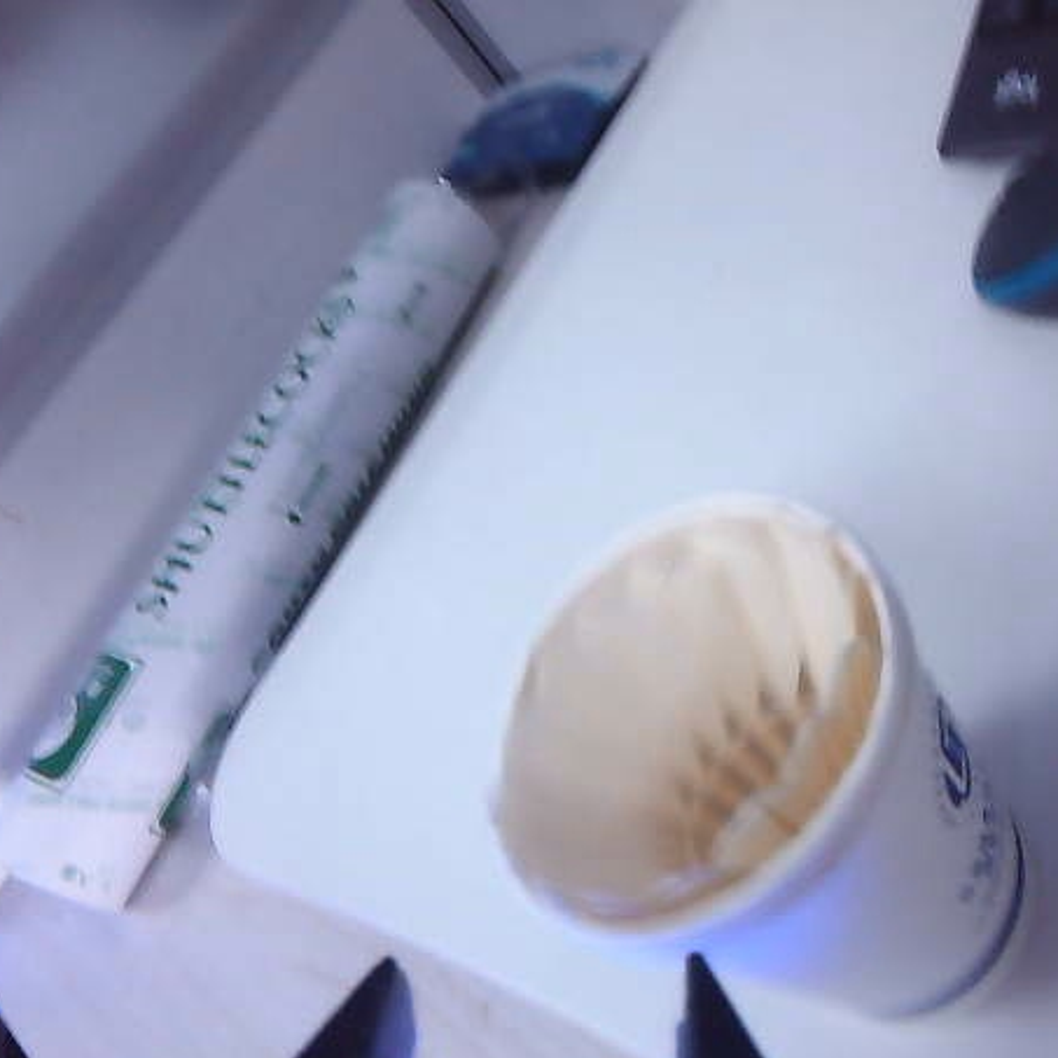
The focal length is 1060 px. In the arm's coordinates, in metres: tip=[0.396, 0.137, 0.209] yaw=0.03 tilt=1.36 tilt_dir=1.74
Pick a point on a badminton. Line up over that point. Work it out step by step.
Badminton: at (708, 704)
Going straight down, the gripper lands: below the image
Gap right in the image ≈ -0.013 m
Gap up in the image ≈ 0.065 m
Image right, in the arm's axes = (cos(yaw), sin(yaw)) = (cos(0.03), sin(0.03)) = (1.000, 0.030)
Image up, in the arm's axes = (-sin(yaw), cos(yaw)) = (-0.030, 1.000)
Move = gap right * image right + gap up * image up = -0.013 * (1.000, 0.030) + 0.065 * (-0.030, 1.000) = (-0.015, 0.065) m
Target = tip + move = (0.396, 0.137) + (-0.015, 0.065) = (0.381, 0.202) m
Length of the move = sqrt((-0.015)^2 + 0.065^2) = 0.067 m
Lined up to begin with (within 0.02 m)? 0.067 >= 0.02, so no
